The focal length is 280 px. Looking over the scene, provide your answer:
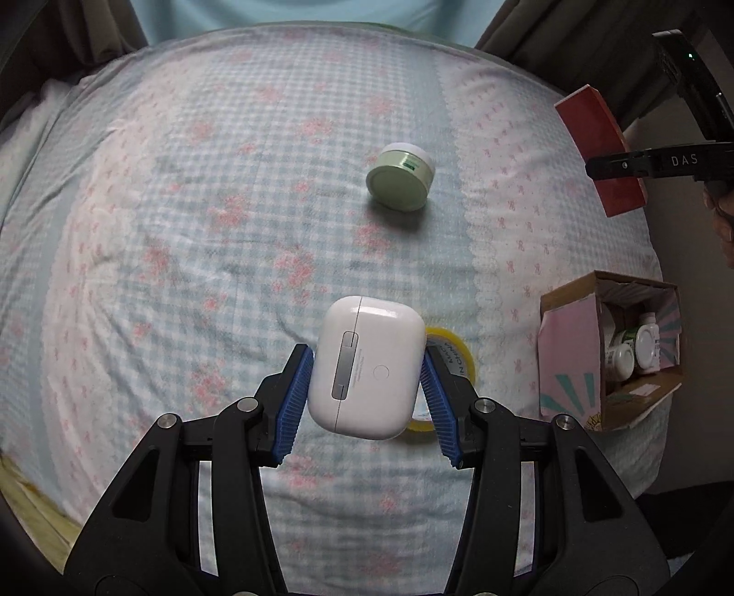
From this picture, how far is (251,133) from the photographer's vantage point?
31.3 cm

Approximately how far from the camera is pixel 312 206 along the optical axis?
11.75 inches

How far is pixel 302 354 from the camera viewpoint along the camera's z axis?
105 millimetres

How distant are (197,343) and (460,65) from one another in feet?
2.109

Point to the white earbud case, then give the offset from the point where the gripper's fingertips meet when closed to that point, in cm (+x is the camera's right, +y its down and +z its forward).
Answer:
(367, 367), offset (0.1, -0.3, -3.2)

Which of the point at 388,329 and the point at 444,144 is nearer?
the point at 388,329

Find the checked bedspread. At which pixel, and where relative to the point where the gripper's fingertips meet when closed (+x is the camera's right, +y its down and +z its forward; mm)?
[184,229], offset (-205, -92, 137)

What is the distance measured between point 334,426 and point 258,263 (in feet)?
0.704

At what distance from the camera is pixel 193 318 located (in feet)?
0.802

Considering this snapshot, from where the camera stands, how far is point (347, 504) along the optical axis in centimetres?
21.2

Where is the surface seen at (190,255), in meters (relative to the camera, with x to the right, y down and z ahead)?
(-0.189, -0.027, 0.261)

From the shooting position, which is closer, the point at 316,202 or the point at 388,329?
the point at 388,329

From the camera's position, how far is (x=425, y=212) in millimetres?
322

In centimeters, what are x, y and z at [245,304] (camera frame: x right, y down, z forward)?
(-11.9, 2.3, 25.9)

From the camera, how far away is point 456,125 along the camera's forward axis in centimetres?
37.4

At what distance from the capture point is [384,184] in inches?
11.31

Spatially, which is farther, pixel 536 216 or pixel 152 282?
pixel 536 216

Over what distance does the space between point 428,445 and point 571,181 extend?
0.482m

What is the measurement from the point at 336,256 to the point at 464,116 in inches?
12.59
